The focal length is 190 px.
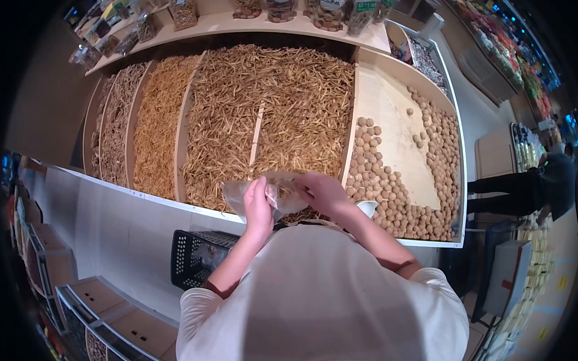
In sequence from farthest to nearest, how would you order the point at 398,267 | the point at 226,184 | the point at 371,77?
the point at 371,77 → the point at 226,184 → the point at 398,267

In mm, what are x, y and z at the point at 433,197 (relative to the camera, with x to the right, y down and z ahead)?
(665, 67, 704)

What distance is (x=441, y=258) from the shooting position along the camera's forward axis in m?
1.39

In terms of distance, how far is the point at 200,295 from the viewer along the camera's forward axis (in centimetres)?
31.3

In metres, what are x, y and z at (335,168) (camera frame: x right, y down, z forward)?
(0.157, -0.041, 0.639)

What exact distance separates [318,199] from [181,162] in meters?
0.54

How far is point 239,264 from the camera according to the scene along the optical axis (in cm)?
39.2

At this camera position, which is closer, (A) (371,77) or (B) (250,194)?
(B) (250,194)

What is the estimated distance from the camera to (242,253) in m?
0.40

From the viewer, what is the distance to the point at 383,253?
0.38 m

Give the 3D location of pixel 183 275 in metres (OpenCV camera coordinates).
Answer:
(-0.703, 0.605, 1.016)

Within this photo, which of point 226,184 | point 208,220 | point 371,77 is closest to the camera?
point 226,184

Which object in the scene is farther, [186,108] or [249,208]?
[186,108]

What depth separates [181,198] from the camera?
2.228 feet

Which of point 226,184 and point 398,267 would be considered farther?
point 226,184

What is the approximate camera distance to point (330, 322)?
192mm

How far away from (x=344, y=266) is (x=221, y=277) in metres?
0.28

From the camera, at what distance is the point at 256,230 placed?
0.40 m

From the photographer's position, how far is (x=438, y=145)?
2.303 feet

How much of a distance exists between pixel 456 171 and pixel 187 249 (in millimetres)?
1683

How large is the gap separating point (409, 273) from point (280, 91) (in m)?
0.61

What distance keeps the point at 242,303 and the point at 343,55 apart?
78.0cm

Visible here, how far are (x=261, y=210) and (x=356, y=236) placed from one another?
0.22 meters
